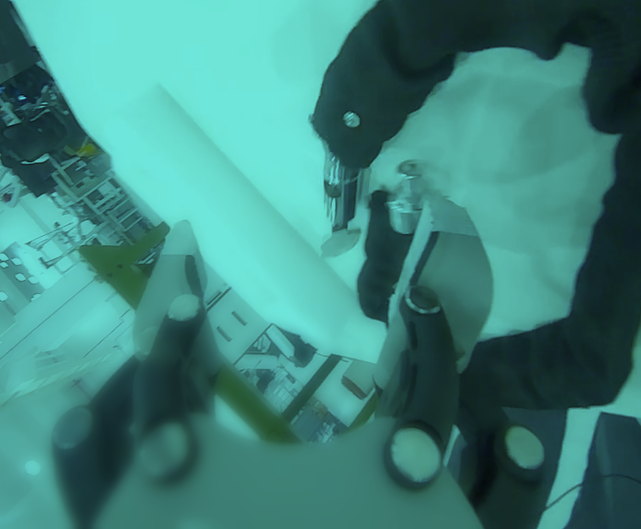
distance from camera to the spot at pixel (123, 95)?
29.0 centimetres
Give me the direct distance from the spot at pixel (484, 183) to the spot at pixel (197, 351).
11.2 centimetres
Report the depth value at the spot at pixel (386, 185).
15.8 centimetres
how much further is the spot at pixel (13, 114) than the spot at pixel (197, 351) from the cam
313.5 centimetres
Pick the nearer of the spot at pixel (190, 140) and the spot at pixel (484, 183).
The spot at pixel (484, 183)
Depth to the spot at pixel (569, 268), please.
13.3 centimetres
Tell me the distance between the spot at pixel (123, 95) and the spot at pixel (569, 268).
36.2 centimetres
